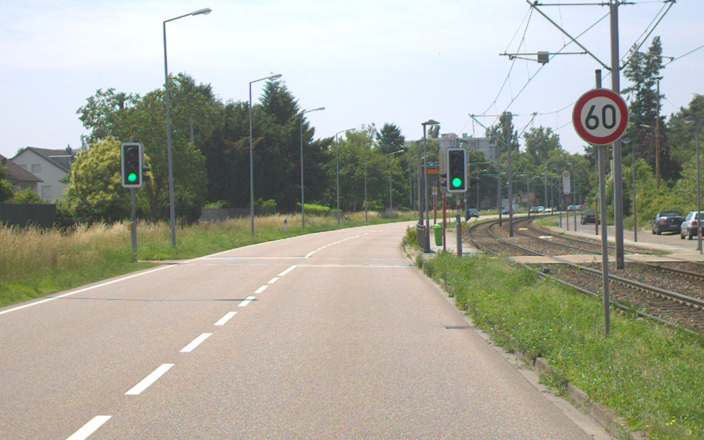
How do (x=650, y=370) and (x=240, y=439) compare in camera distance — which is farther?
(x=650, y=370)

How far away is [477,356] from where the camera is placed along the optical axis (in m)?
17.7

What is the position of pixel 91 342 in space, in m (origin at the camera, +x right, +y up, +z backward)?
(-2.91, -1.35, -19.53)

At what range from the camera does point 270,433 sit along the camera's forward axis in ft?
37.9

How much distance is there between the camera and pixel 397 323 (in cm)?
2290

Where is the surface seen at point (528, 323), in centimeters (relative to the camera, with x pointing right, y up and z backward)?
(204, -118, -2010)

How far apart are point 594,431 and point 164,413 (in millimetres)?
3141

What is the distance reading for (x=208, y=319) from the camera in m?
23.4

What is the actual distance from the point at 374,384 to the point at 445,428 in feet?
9.83

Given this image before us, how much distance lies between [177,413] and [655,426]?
3.66m

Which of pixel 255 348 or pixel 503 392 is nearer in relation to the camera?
pixel 503 392

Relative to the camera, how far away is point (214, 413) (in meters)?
12.7

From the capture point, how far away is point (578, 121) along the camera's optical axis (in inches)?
713

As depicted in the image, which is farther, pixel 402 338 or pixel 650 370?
pixel 402 338

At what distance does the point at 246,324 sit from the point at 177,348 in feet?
12.7

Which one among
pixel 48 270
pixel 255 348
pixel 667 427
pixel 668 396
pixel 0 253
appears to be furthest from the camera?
pixel 48 270

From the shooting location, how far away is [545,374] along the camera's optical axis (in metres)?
15.8

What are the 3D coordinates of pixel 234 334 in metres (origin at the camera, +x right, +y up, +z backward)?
(-1.38, -1.33, -20.52)

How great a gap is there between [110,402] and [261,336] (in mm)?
6876

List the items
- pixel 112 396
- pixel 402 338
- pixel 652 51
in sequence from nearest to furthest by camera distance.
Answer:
pixel 112 396
pixel 402 338
pixel 652 51

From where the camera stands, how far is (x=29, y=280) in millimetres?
32967

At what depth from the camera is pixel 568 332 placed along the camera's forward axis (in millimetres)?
17169

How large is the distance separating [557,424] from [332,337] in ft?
28.0
